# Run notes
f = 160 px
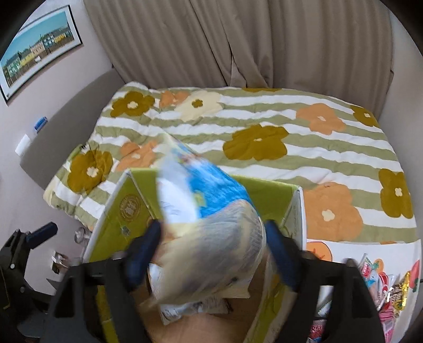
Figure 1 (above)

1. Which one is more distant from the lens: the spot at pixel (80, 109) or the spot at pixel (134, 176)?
spot at pixel (80, 109)
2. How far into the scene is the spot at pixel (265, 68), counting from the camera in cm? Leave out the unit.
83.2
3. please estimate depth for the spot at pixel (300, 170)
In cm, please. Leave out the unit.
50.4
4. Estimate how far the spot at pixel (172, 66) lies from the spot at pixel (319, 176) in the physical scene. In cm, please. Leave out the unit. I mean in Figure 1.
122.3
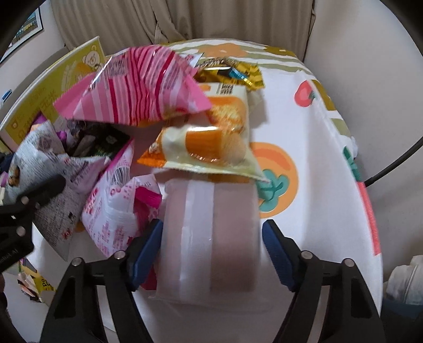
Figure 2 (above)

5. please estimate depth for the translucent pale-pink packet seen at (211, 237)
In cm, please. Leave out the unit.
8.9
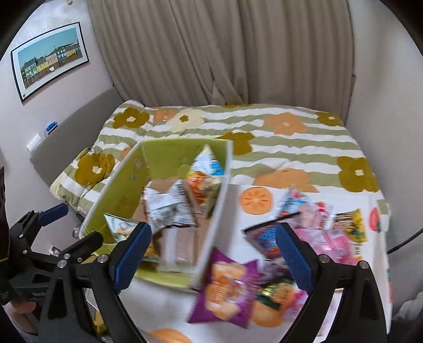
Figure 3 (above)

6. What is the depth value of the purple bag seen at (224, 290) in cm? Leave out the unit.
19.4
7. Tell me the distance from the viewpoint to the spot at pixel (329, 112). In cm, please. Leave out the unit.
95.9
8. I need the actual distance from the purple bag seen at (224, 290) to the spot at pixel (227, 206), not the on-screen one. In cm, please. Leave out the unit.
21.0
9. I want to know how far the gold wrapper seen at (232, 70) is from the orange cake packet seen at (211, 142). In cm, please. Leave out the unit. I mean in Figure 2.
10.6
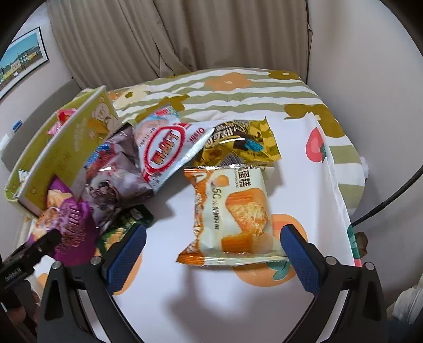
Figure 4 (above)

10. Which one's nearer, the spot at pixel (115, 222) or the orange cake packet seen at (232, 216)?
orange cake packet seen at (232, 216)
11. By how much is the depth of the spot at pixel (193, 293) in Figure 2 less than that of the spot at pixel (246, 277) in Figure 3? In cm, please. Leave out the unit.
13.5
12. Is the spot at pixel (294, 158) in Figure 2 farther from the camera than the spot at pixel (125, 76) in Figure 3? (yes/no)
No.
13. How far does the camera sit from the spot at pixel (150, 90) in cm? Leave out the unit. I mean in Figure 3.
127.6
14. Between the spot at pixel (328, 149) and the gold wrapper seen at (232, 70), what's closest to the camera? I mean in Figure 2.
spot at pixel (328, 149)
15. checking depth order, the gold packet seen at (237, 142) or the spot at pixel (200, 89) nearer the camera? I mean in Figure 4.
gold packet seen at (237, 142)
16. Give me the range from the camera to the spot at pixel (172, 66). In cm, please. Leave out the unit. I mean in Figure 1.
100.3
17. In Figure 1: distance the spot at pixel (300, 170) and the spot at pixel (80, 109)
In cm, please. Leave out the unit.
129.5
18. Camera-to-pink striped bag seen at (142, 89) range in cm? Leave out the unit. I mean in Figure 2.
9.1
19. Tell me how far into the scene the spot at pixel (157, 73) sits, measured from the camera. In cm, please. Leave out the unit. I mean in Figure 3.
115.6
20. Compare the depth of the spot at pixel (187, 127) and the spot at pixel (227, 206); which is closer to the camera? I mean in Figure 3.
spot at pixel (227, 206)
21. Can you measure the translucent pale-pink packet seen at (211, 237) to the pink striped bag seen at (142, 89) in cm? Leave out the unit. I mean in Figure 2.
10.6
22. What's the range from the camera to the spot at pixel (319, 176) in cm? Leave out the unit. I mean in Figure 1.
47.8
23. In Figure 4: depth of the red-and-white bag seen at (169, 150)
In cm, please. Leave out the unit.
19.1
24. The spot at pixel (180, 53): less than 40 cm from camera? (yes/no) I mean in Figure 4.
No.
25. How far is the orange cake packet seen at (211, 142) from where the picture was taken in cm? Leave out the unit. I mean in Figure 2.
10.2
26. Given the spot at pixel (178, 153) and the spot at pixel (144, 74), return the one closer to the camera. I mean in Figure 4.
spot at pixel (178, 153)
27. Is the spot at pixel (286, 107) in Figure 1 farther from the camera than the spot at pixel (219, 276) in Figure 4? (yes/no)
Yes.
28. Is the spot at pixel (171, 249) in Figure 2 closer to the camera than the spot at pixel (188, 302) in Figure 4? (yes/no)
Yes.
